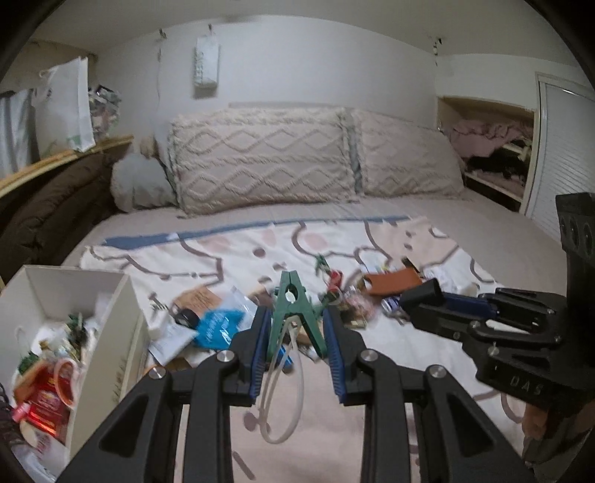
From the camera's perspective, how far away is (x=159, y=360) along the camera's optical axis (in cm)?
21.4

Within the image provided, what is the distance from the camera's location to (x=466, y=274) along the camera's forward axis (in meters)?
0.40

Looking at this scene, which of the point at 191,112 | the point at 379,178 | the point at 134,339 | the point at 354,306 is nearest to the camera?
the point at 134,339

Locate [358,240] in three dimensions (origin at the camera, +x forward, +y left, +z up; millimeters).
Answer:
(520, -142, 3)

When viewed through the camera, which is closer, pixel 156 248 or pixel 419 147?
pixel 156 248

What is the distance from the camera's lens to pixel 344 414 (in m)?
0.19

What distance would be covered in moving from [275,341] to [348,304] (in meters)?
0.24

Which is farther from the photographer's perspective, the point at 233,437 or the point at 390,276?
the point at 390,276

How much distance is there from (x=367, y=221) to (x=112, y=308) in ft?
1.81

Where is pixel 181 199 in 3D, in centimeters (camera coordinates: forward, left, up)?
(71.4, 40.2, 15.1)

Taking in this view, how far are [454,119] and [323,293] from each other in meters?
1.77

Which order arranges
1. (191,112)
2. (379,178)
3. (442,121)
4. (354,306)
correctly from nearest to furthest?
(354,306) → (379,178) → (191,112) → (442,121)

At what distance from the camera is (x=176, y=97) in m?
0.90

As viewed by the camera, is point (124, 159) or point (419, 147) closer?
point (124, 159)

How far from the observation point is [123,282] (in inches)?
8.55

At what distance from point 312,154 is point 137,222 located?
0.67 m

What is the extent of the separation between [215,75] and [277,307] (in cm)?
116.8

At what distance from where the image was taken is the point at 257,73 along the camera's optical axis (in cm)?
94.3

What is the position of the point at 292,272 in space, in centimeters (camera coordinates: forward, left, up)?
(12.6, 0.3, -1.7)

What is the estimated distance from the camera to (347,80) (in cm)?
105.1

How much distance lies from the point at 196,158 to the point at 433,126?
1.55m

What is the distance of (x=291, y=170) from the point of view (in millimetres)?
774

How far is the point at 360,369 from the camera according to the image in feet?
0.24
